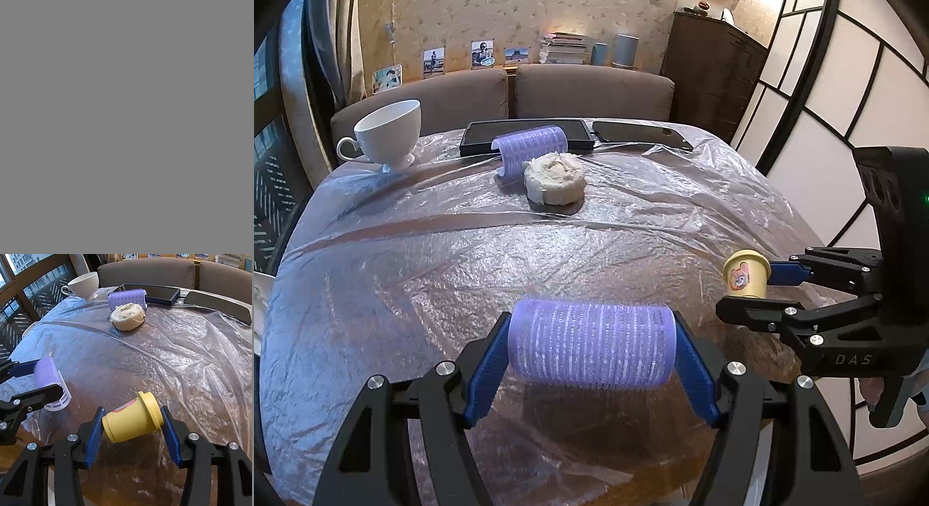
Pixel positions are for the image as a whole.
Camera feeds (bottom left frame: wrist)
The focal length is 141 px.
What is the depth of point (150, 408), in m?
0.100
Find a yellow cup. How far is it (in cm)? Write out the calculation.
Pixel: (132, 420)
Edge pixels: (103, 426), (159, 407)
Size in the image = sqrt((159 - 103)**2 + (426 - 407)**2) = 59 px
Physical size ~ 4.4 cm
Depth = focal length * physical size / size in the image = 141 * 4.4 / 59 = 10.5 cm
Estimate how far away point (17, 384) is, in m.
0.220
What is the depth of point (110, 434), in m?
0.100
